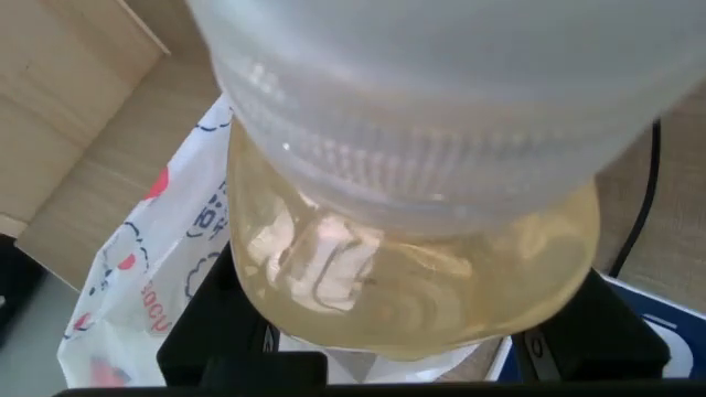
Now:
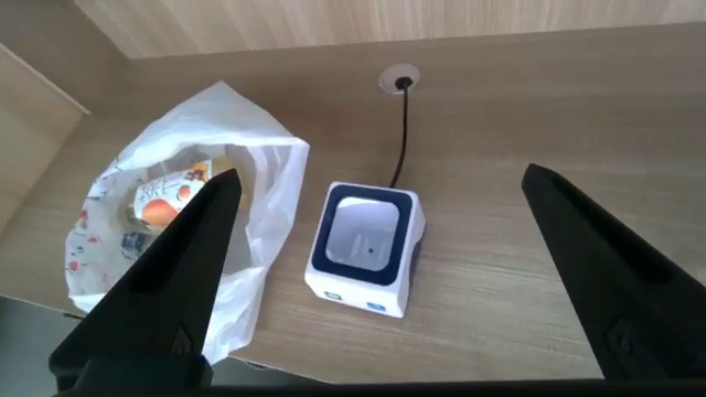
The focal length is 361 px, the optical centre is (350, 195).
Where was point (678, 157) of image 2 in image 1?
out of view
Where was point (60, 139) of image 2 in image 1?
[133, 82]
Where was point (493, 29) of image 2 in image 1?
out of view
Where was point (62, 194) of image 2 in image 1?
[126, 153]
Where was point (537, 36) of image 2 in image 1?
out of view
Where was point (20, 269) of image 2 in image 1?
[67, 239]
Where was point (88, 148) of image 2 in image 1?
[163, 99]
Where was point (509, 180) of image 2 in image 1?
out of view
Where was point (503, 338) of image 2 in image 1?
out of view
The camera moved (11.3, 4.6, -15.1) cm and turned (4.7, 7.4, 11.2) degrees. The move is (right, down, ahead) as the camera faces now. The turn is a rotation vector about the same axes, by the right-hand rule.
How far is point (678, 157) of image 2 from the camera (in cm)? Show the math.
Match in image 1: out of view, so can't triangulate
Estimated depth: about 36.3 cm
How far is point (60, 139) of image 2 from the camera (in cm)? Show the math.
Match in image 1: (133, 82)
Lens distortion: small
With the camera's turn undone = (133, 82) rotated by (-4.7, -7.4, -11.2) degrees = (52, 156)
Parallax in y = 156 - 139 = 17 px
Pixels from centre = 156 - 195 = -39 px
Depth = (focal length * move down - pixels from centre * move ahead) / parallax = (361 * 4.6 - (-39) * (-15.1)) / 17 = (1660.6 - 588.9) / 17 = 1071.7 / 17 = 63.0 cm
